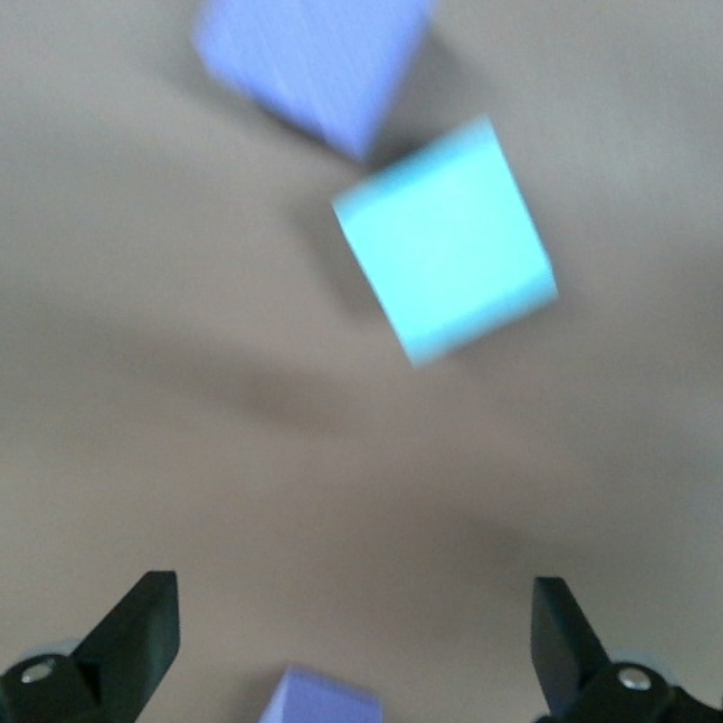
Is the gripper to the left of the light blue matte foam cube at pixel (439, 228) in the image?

Yes

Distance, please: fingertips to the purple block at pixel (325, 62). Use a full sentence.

The distance separating the purple block at pixel (325, 62) from the fingertips is 16.7 centimeters.

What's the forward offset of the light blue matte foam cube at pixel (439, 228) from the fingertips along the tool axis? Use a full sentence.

In the gripper's forward direction, the gap from the tips to the light blue matte foam cube at pixel (439, 228) measures 5.9 centimeters.

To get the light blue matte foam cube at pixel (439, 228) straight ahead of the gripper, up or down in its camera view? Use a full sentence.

As shown by the wrist cam, the gripper reaches the light blue matte foam cube at pixel (439, 228) in aim by moving up.

